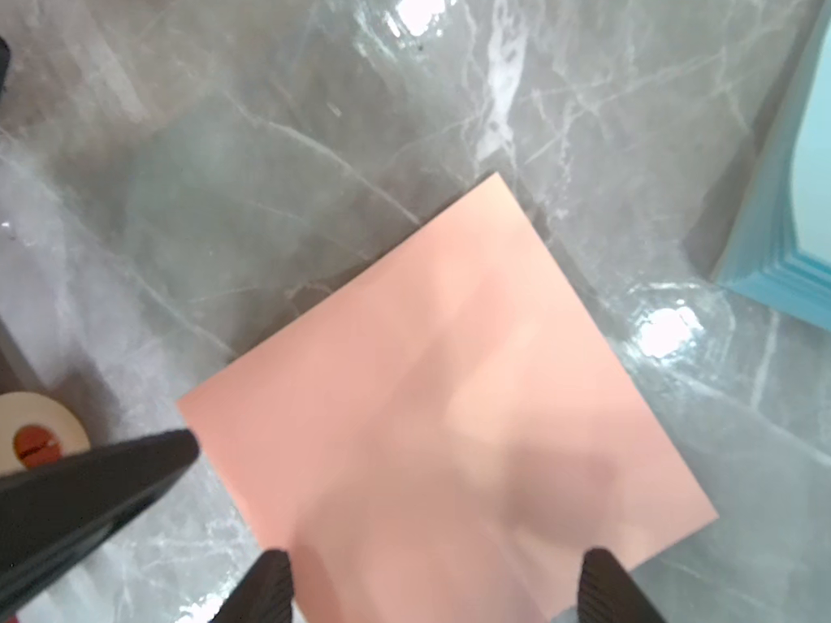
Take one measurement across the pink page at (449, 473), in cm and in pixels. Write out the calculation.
Physical span ≈ 7.8 cm
Opposite edges: (334, 293), (545, 622)
Apparent span = √((545 - 334)² + (622 - 293)²) = 391 px
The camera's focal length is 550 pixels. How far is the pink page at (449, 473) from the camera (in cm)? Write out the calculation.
Distance from the camera = focal length × physical span / apparent span = 550 × 7.8 / 391 = 11.0 cm
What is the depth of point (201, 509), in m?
0.128
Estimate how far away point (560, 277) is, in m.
0.114
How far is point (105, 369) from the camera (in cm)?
13.0
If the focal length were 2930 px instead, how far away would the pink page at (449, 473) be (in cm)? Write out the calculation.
Distance from the camera = focal length × physical span / apparent span = 2930 × 7.8 / 391 = 58.5 cm
